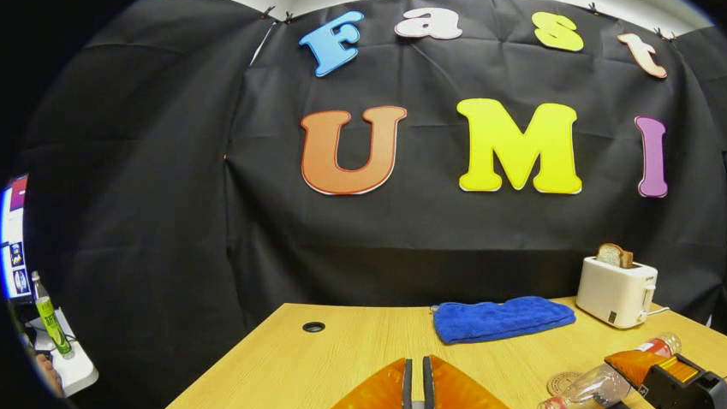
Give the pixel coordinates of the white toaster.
(616,293)
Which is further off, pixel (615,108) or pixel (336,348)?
I'd go with pixel (615,108).
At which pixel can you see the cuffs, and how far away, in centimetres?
This photo doesn't show any cuffs.
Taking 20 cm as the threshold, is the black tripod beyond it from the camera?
I can't find the black tripod in this picture.
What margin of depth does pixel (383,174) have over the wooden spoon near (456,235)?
No wooden spoon in view, so I can't say.
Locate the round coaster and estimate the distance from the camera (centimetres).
(563,381), 24.8 cm
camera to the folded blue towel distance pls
The camera is 47.7 cm from the folded blue towel.
